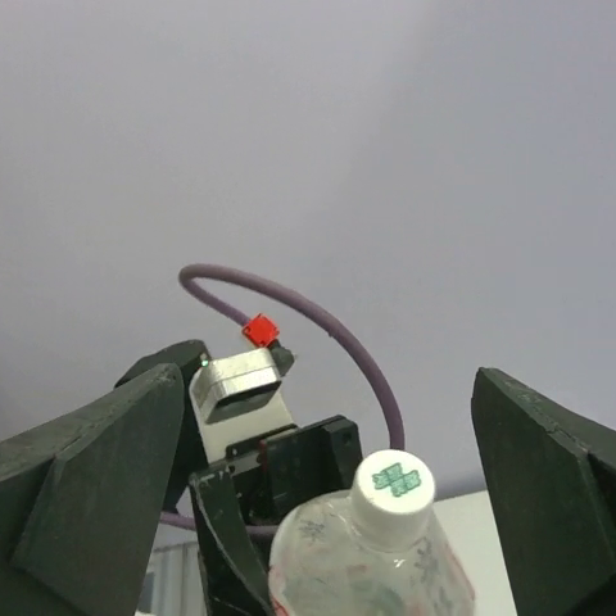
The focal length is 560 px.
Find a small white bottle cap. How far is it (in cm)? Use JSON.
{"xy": [392, 494], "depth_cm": 20.5}
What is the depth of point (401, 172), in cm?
70.6
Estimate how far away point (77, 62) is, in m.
0.59
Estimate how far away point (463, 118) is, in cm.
69.7
